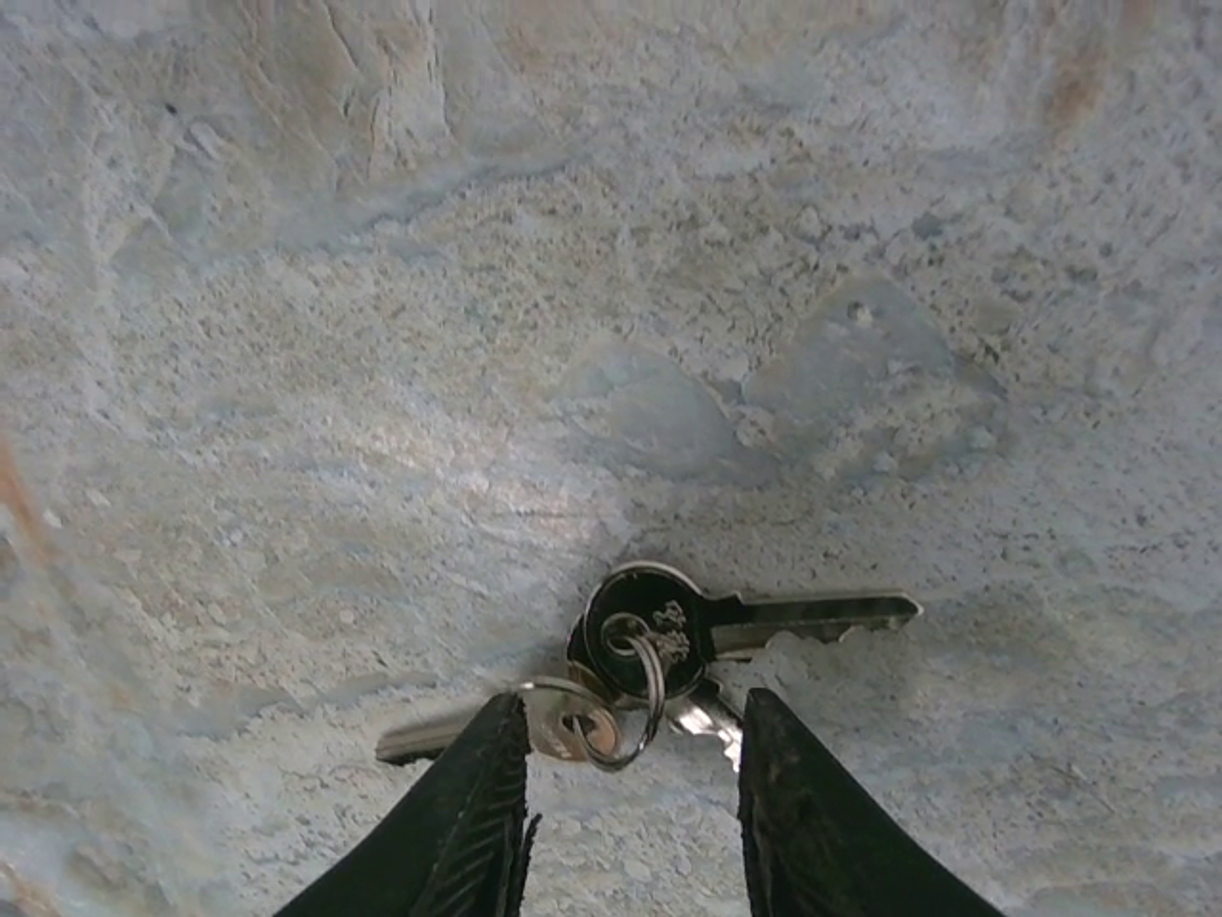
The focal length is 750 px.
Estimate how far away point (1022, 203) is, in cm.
7.9
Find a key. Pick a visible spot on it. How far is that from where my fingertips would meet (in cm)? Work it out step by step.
Where the fingertips would meet: at (634, 732), depth ~ 9.5 cm
Key: at (694, 629), depth ~ 9.9 cm
Ahead = object depth - fingertip depth = 9.9 - 9.5 = 0.4 cm
Right of the fingertips ~ 0.8 cm
Down from the fingertips ~ -1.2 cm
Distance = sqrt(ahead**2 + right**2 + down**2) = sqrt(0.4**2 + 0.8**2 + (-1.2)**2) = 1.5 cm
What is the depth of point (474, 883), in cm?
6.8
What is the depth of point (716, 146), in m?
0.084
